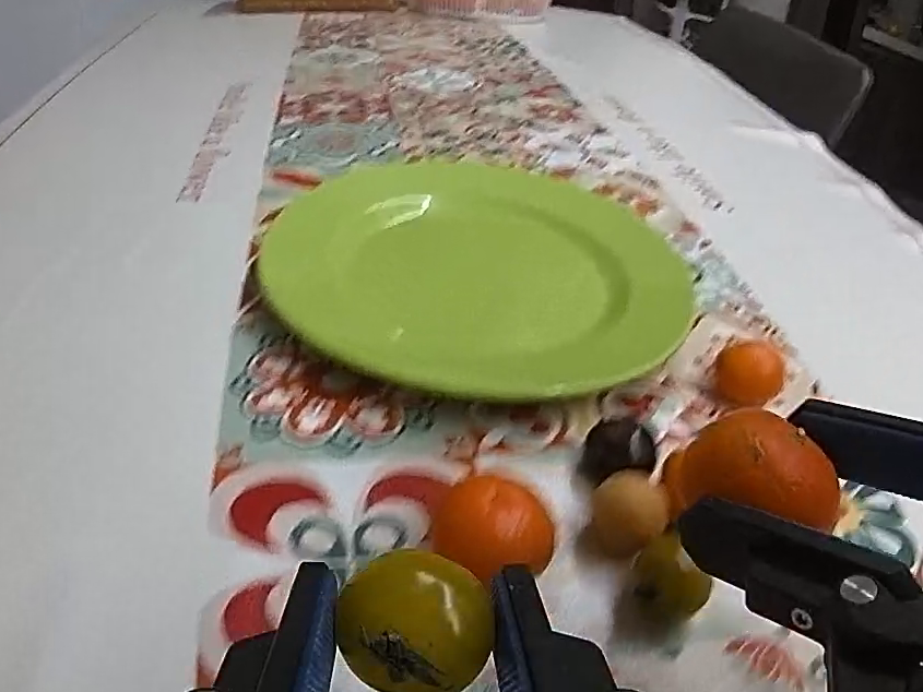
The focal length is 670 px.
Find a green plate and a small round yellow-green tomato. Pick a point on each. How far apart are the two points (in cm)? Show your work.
Green plate: at (441, 278), depth: about 33.8 cm
Small round yellow-green tomato: at (411, 618), depth: about 11.0 cm
Offset across the image: about 10.4 cm
Depth offset = 33.8 - 11.0 = 22.8 cm
Distance = sqrt(offset across the image^2 + depth offset^2) = sqrt(10.4^2 + 22.8^2) = 25.1 cm
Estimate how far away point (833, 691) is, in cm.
8.6
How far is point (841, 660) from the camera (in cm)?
8.7
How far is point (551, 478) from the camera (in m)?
0.252
